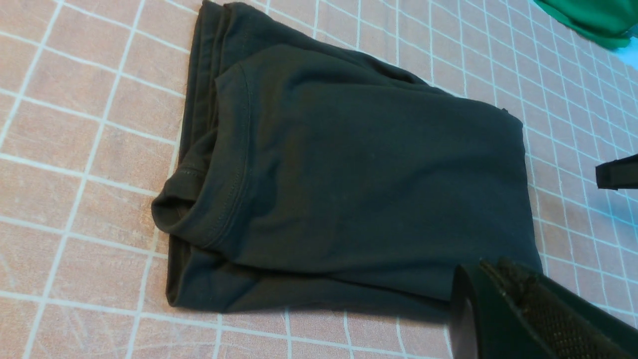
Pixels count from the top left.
From the viewpoint of this photo, the point at (9, 296) is 23.5cm away.
Between the point at (583, 188) and the point at (202, 43), the more distant from the lens is the point at (583, 188).
Of the point at (558, 128) and the point at (491, 253), the more remote from the camera is the point at (558, 128).
